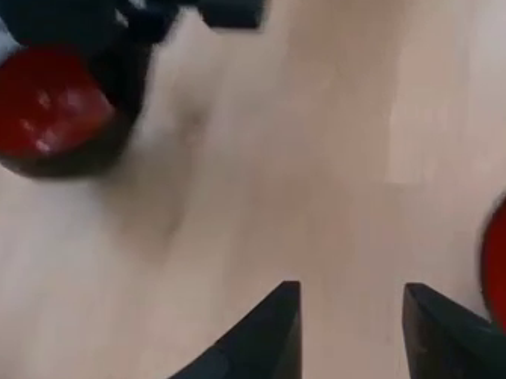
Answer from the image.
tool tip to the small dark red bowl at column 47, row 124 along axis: 11.2 inches
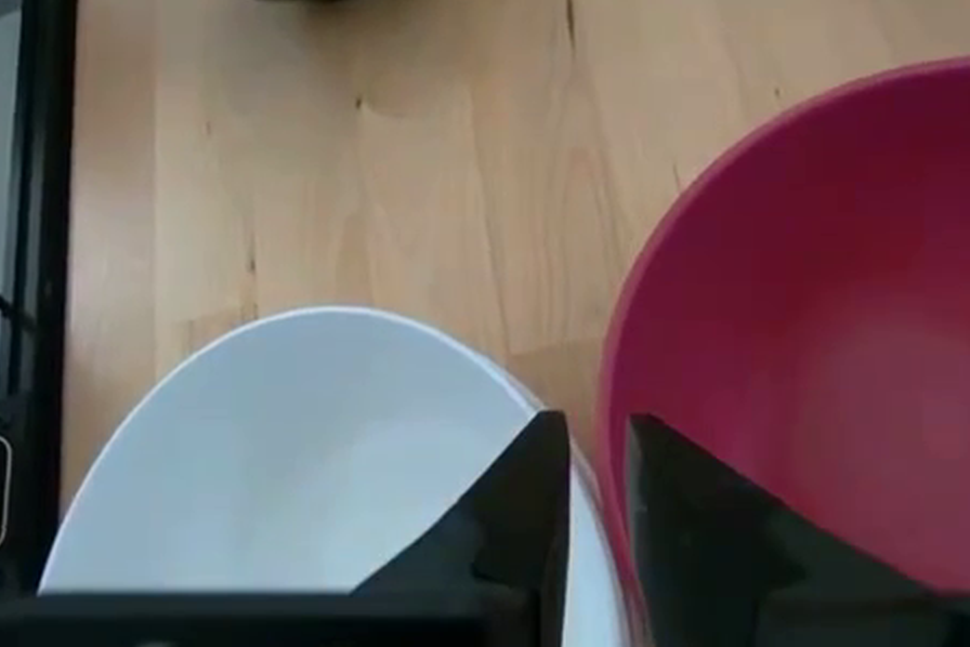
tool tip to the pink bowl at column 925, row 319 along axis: 3.3 inches
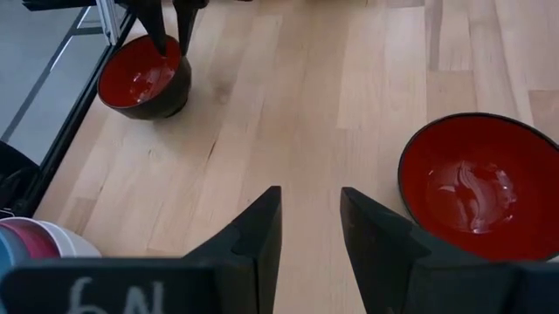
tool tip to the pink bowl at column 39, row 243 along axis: 4.0 inches
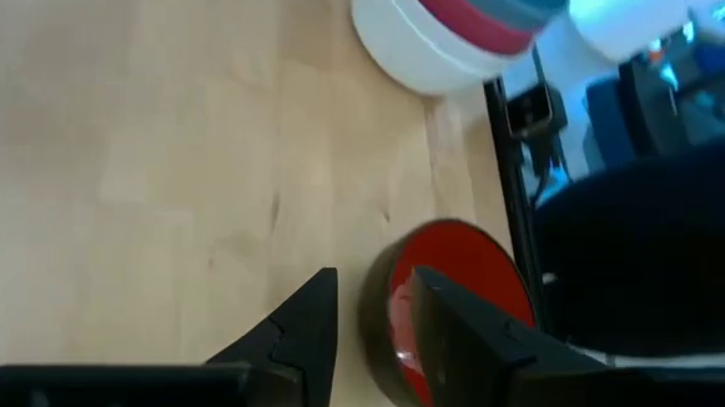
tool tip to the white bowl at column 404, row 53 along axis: 9.4 inches
